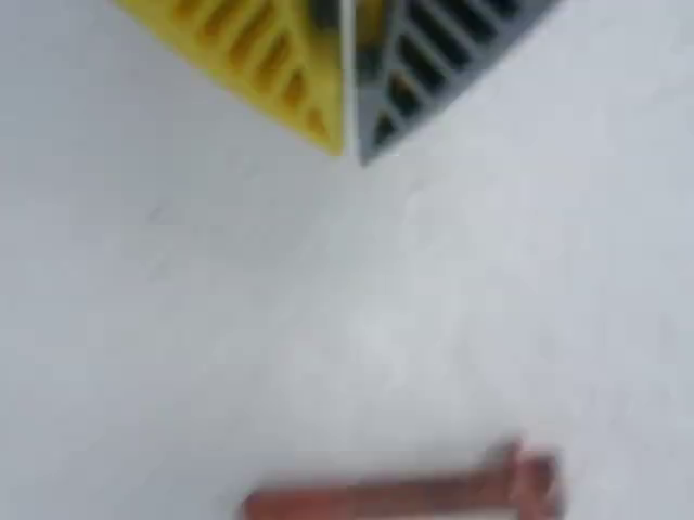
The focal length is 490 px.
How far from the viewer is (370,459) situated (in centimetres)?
19.5

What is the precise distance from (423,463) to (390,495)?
18mm

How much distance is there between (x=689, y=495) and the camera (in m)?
0.189

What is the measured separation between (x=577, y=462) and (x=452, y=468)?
4.9cm

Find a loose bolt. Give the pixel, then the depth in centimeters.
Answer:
[401, 493], 19.0 centimeters

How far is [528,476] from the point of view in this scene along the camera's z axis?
0.191m

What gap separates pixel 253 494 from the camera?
190 mm

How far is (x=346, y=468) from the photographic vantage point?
0.635 feet

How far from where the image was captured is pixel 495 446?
196 millimetres

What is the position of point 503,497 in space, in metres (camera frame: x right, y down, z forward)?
(0.060, 0.091, 0.188)

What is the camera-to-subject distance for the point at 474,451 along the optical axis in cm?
19.5

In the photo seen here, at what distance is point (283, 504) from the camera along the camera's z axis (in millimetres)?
188

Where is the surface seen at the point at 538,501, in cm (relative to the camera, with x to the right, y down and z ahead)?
(7.3, 9.2, 18.7)
